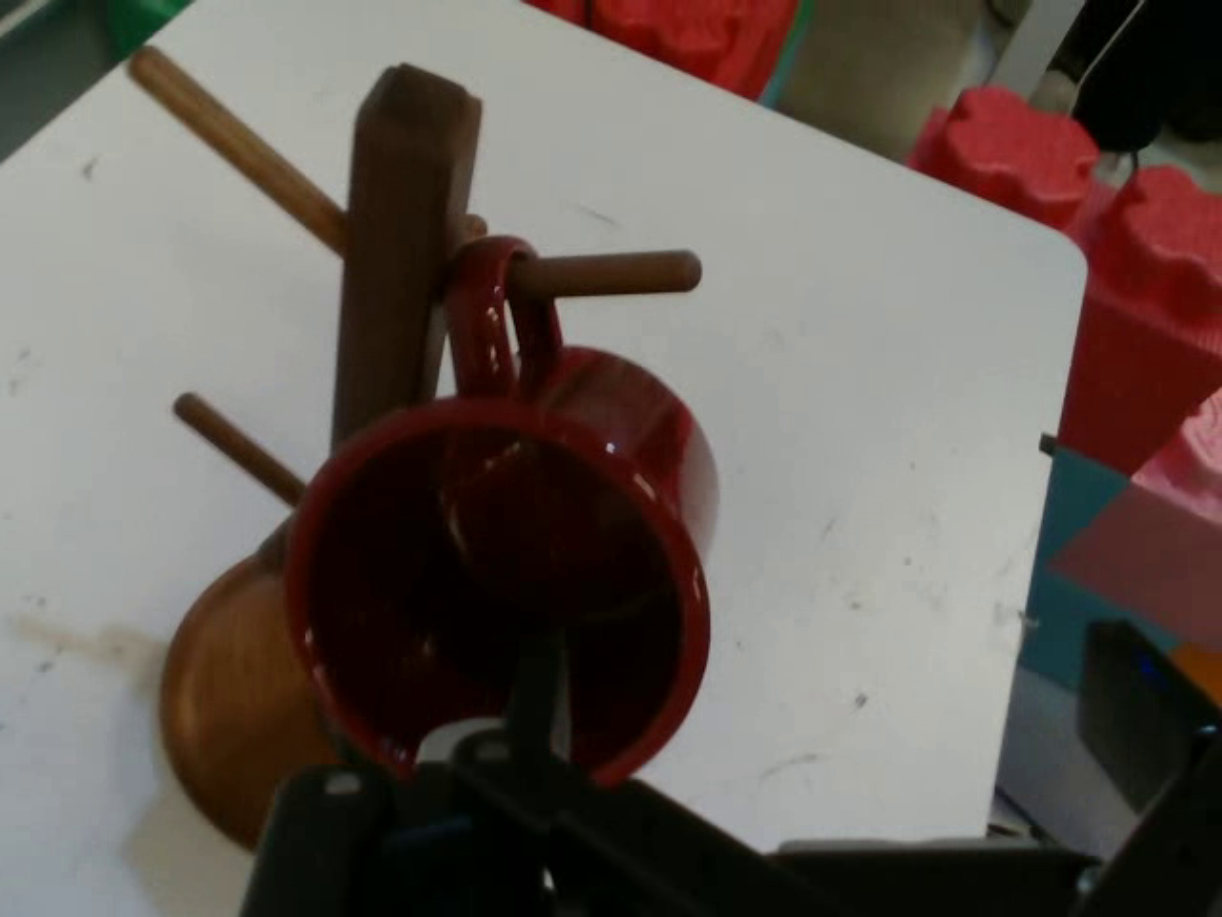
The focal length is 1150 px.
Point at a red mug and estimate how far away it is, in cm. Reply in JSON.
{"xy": [531, 501], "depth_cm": 32.0}
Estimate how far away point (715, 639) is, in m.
0.550
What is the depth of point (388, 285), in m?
0.269
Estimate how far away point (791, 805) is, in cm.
50.9
